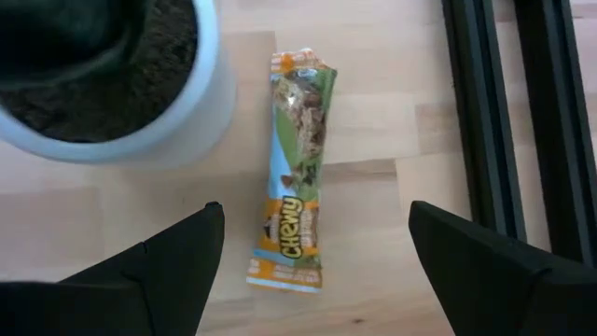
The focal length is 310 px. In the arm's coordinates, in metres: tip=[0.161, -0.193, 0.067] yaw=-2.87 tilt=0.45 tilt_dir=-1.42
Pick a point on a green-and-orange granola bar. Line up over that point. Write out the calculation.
Green-and-orange granola bar: at (294, 210)
Going straight down, the gripper lands at: (309, 209)
Gap right in the picture ≈ -0.008 m
Gap up in the picture ≈ 0.000 m
Picture right, in the arm's axes = (cos(yaw), sin(yaw)) = (cos(-2.87), sin(-2.87)) = (-0.963, -0.268)
Picture up, in the arm's axes = (-sin(yaw), cos(yaw)) = (0.268, -0.963)
Move = gap right × picture right + gap up × picture up = -0.008 × (-0.963, -0.268) + 0.000 × (0.268, -0.963) = (0.008, 0.002) m
Target = tip + move = (0.161, -0.193) + (0.008, 0.002) = (0.169, -0.191) m
Length of the move = √(0.008² + 0.002²) = 0.008 m
Lined up before the move (within 0.02 m)? 0.008 < 0.02, so yes
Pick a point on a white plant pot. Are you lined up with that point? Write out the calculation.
White plant pot: at (122, 93)
Going straight down, the gripper lands at: (309, 209)
Gap right in the picture ≈ -0.075 m
Gap up in the picture ≈ 0.046 m
Picture right, in the arm's axes = (cos(yaw), sin(yaw)) = (cos(-2.87), sin(-2.87)) = (-0.963, -0.268)
Picture up, in the arm's axes = (-sin(yaw), cos(yaw)) = (0.268, -0.963)
Move = gap right × picture right + gap up × picture up = -0.075 × (-0.963, -0.268) + 0.046 × (0.268, -0.963) = (0.085, -0.024) m
Target = tip + move = (0.161, -0.193) + (0.085, -0.024) = (0.246, -0.217) m
Length of the move = √(0.085² + (-0.024)²) = 0.088 m
Lined up (within 0.02 m)? 0.088 ≥ 0.02, so no
